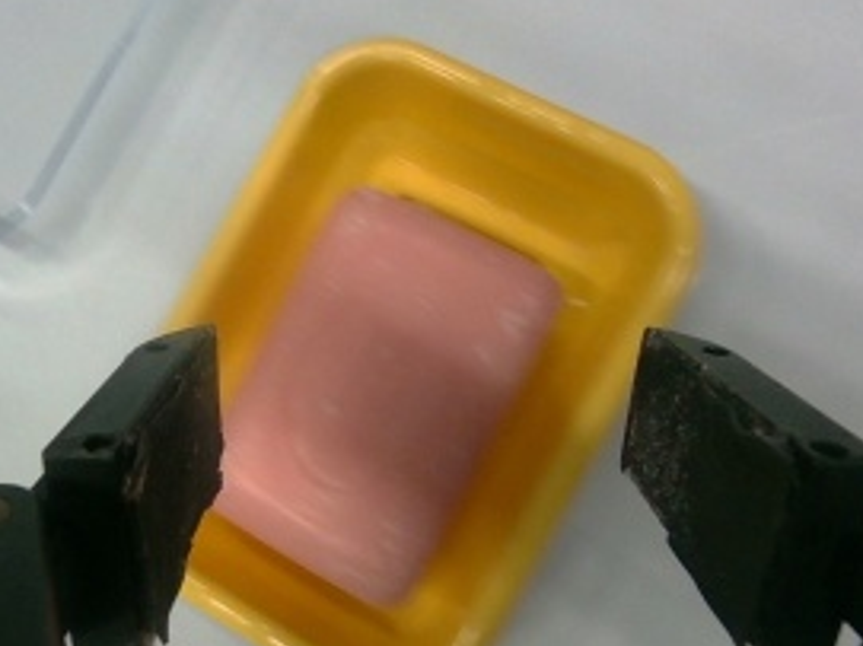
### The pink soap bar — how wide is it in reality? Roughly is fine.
5 centimetres

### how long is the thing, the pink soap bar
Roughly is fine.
8 centimetres

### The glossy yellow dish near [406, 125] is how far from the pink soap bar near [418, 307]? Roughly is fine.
5 centimetres

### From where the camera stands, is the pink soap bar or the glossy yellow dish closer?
The pink soap bar

